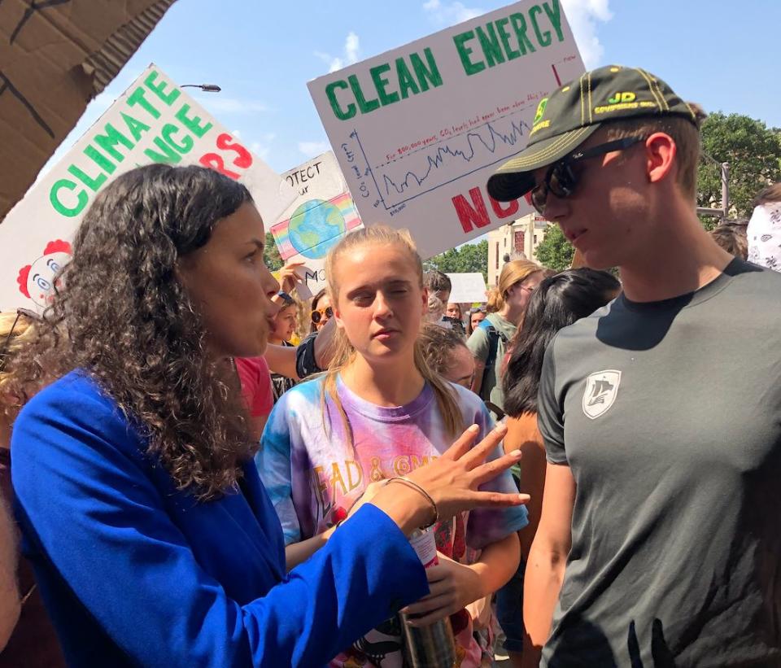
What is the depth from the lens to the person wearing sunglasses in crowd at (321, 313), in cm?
499.2
